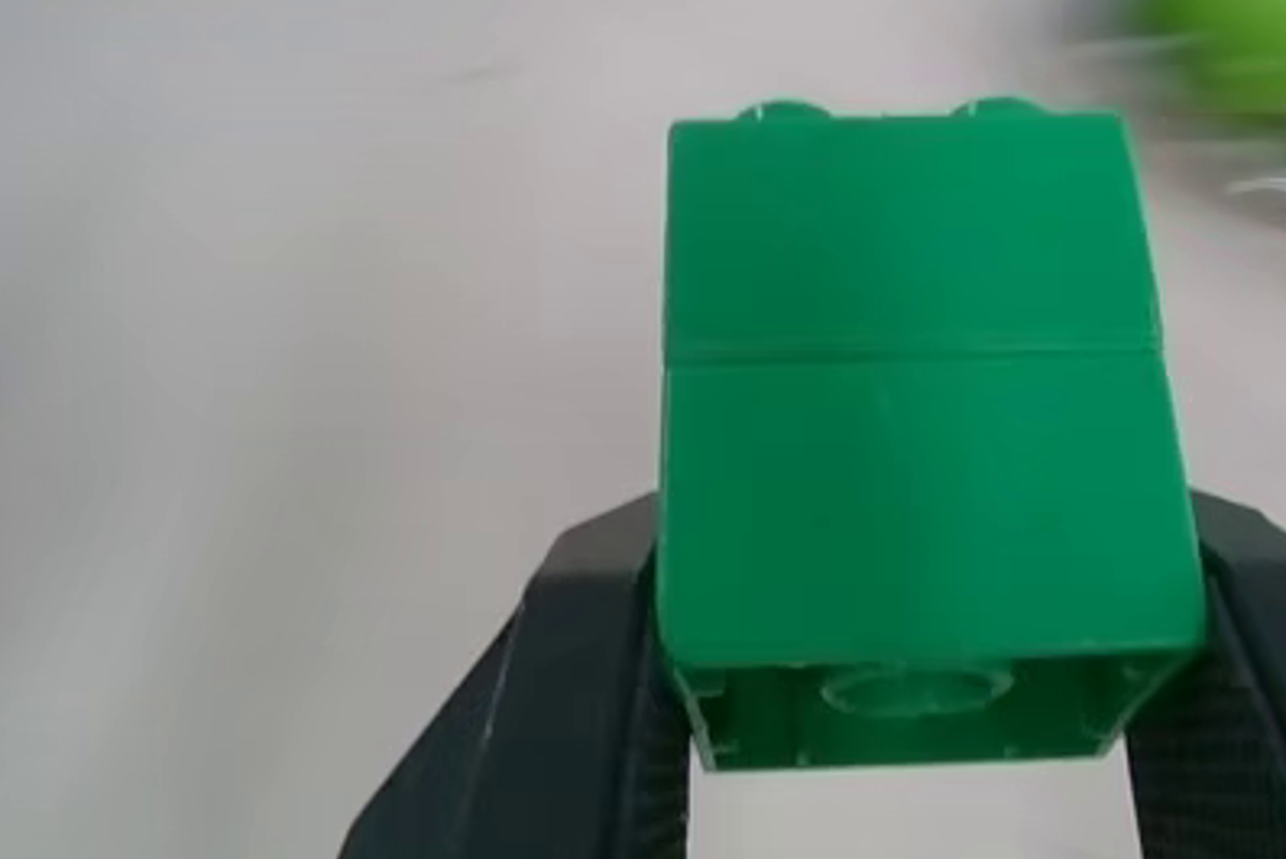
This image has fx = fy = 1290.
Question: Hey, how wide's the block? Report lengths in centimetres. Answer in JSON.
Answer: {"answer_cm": 3.1}

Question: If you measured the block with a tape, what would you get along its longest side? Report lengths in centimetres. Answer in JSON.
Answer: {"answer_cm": 4.5}

